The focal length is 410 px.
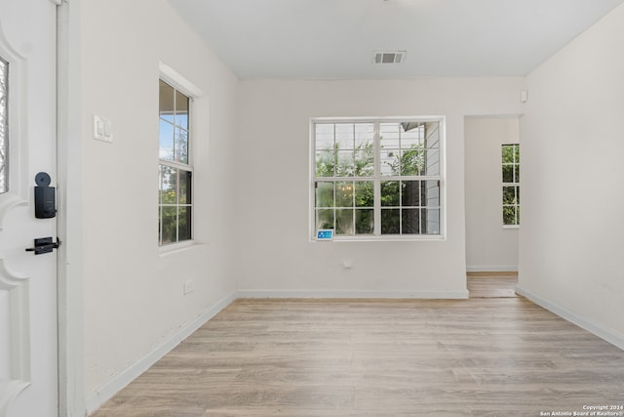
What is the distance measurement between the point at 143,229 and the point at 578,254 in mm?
3748

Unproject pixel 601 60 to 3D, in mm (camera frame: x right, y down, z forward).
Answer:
(2440, -1251, 3432)

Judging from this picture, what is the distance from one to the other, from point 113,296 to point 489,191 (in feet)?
20.1

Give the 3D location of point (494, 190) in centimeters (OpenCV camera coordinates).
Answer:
(307, -29, 683)

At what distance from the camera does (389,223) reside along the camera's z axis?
16.9ft

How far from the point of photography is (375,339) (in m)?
3.36

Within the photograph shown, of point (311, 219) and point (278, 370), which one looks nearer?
point (278, 370)

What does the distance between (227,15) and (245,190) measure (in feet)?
7.05

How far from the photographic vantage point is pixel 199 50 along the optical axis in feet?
12.2

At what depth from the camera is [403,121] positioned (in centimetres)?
510

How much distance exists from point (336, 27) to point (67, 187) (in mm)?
2582

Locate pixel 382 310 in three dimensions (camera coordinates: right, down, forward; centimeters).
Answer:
(75, 108, 434)

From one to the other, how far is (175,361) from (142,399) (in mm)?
578

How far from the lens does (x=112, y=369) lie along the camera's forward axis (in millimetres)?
2367

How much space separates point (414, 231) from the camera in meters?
5.13

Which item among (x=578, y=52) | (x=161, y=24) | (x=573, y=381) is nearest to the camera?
(x=573, y=381)

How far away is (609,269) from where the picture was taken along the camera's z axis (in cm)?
333

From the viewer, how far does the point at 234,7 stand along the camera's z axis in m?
3.20

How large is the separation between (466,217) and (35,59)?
6363mm

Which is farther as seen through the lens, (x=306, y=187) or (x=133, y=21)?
(x=306, y=187)

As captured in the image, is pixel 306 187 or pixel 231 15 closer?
pixel 231 15

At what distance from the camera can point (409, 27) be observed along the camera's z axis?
357 cm

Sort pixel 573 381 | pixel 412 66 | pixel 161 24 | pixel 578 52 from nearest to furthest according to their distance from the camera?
1. pixel 573 381
2. pixel 161 24
3. pixel 578 52
4. pixel 412 66
